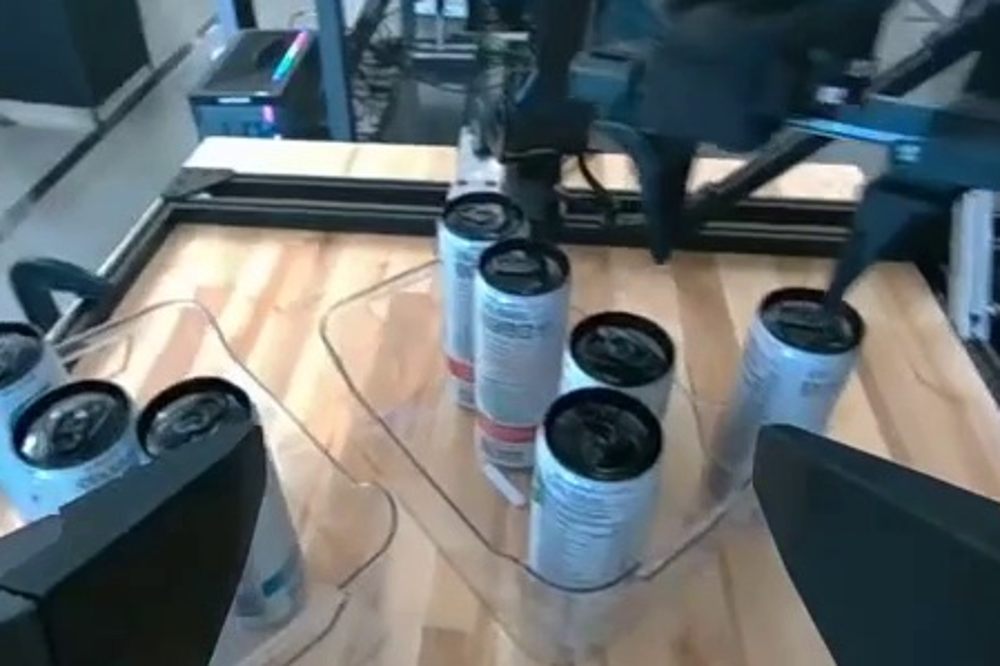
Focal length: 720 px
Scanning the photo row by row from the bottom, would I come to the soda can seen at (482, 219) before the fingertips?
no
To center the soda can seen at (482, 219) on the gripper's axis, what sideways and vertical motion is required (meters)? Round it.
right: 0.01 m, then down: 0.03 m
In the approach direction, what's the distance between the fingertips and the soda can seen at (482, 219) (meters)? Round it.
0.36 m
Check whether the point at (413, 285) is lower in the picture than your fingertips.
no
